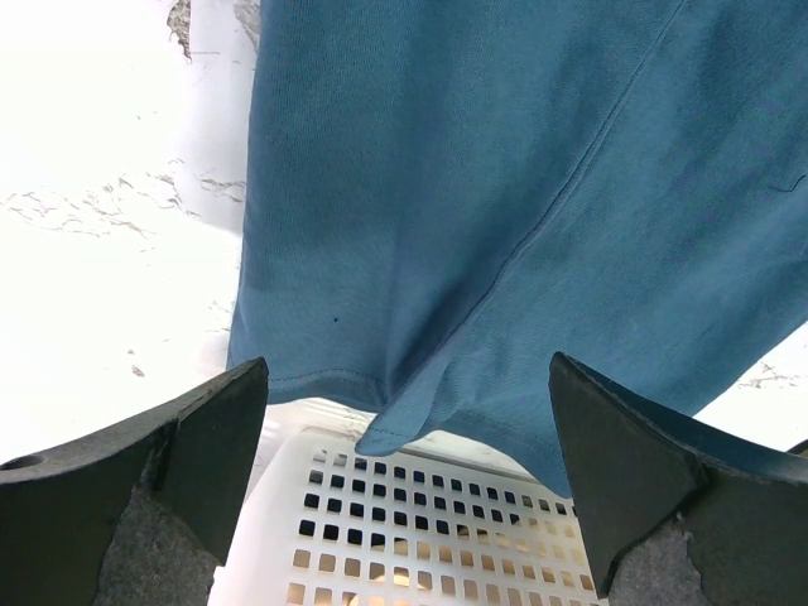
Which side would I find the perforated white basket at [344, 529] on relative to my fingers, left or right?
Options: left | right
left
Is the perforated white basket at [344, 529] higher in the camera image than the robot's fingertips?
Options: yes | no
no
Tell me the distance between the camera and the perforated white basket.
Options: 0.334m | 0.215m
0.215m
